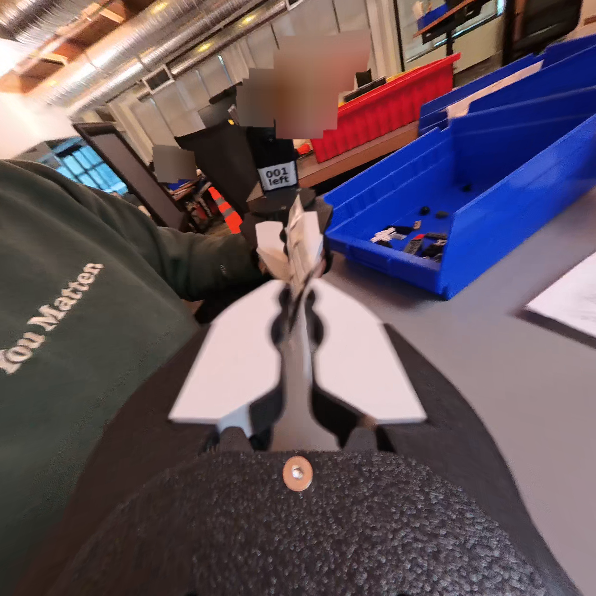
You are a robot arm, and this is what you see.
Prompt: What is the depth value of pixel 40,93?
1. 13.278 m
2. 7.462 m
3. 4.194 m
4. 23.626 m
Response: 3

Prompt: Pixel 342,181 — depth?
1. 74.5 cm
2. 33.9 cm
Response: 1

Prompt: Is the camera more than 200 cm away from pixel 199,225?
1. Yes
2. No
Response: 1

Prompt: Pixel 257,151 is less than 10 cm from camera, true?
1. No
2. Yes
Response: 1

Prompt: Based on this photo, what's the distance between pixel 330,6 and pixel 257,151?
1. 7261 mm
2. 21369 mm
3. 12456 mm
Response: 1

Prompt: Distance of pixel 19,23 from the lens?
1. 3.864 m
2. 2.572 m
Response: 2

